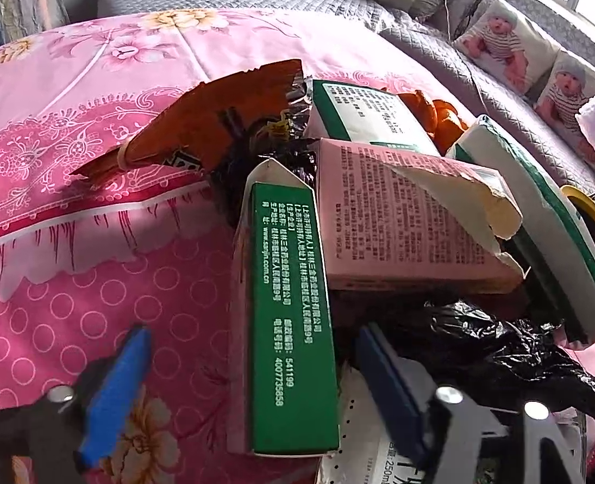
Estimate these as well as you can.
How far does the orange wrapper located at (201, 124) lie from the point of view of this shot?
A. 83.1 cm B. 47.9 cm C. 16.0 cm D. 27.7 cm
C.
How far does pixel (363, 425) lie from the point of view of this shot?
A. 44.4 cm B. 6.1 cm C. 22.9 cm D. 11.9 cm
D.
How far does the black plastic bag located at (527, 353) lie from the point of view of this shot?
A. 36.2 cm B. 11.8 cm C. 17.1 cm D. 24.9 cm
B.
How far does the pink box located at (408, 217) lie from the point of view of this shot?
A. 12.8 cm B. 8.8 cm
A.
